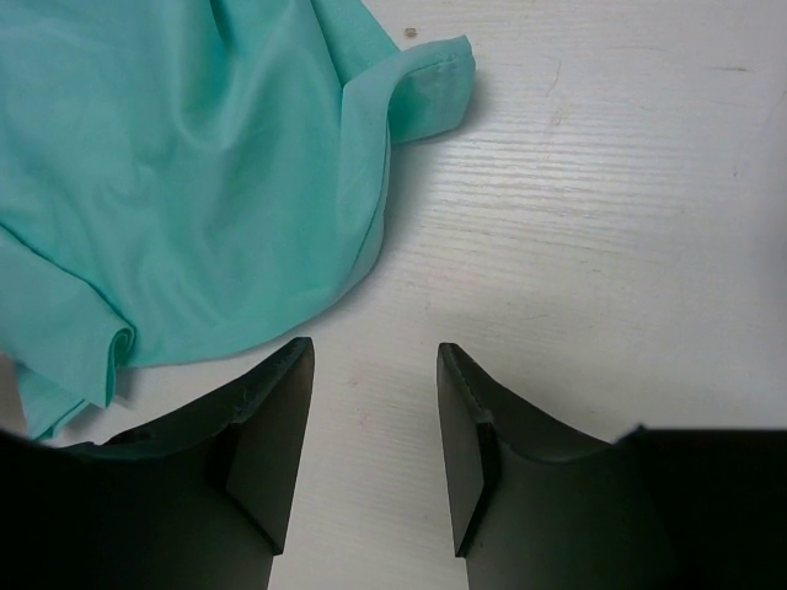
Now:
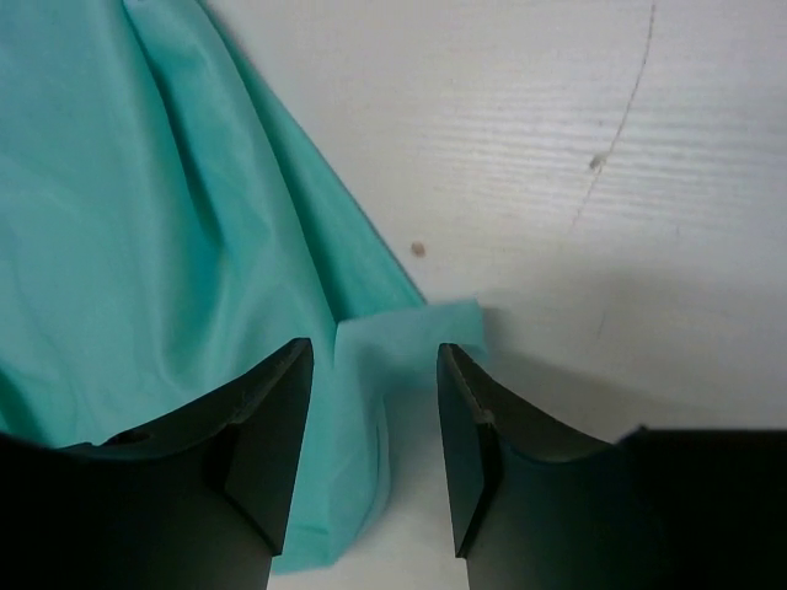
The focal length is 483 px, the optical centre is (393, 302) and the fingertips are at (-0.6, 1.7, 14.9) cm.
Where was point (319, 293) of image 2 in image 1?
[328, 60]
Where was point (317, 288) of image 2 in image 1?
[326, 55]
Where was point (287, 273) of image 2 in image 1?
[301, 38]
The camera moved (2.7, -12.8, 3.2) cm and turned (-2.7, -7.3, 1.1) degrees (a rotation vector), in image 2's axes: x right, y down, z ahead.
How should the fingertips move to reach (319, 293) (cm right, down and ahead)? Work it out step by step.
Match in image 1: (328, 60)
Lens distortion: small
With the camera's turn undone = (328, 60) rotated by (2.7, 7.3, -1.1) degrees = (384, 34)
Parallax in y = 34 - 293 = -259 px
Pixels from centre = 34 - 302 = -268 px
Depth = (focal length × move down - pixels from centre × move ahead) / parallax = (483 × (-12.8) - (-268) × 3.2) / (-259) = (-6182.4 - (-857.6)) / (-259) = -5324.8 / (-259) = 20.6 cm
Right of the camera = (x - centre x) × depth / focal length = (319 - 393) × 20.6 / 483 = -3.2 cm
Down from the camera = (y - centre y) × depth / focal length = (293 - 302) × 20.6 / 483 = -0.4 cm
From the fingertips = (right, down, depth) - fingertips = (-3.2, -0.4, 20.6) - (-0.6, 1.7, 14.9) = (-2.6, -2.1, 5.7) cm
Would closing now pinch that exact spot? no
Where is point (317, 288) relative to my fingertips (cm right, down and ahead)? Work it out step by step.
Match in image 1: (326, 55)
Lens distortion: small
With the camera's turn undone = (326, 55) rotated by (2.7, 7.3, -1.1) degrees = (382, 29)
Parallax in y = 29 - 288 = -259 px
Pixels from centre = 29 - 302 = -273 px
Depth = (focal length × move down - pixels from centre × move ahead) / parallax = (483 × (-12.8) - (-273) × 3.2) / (-259) = (-6182.4 - (-873.6)) / (-259) = -5308.8 / (-259) = 20.5 cm
Right of the camera = (x - centre x) × depth / focal length = (317 - 393) × 20.5 / 483 = -3.2 cm
Down from the camera = (y - centre y) × depth / focal length = (288 - 302) × 20.5 / 483 = -0.6 cm
From the fingertips = (right, down, depth) - fingertips = (-3.2, -0.6, 20.5) - (-0.6, 1.7, 14.9) = (-2.6, -2.3, 5.6) cm
Would closing now pinch that exact spot? no
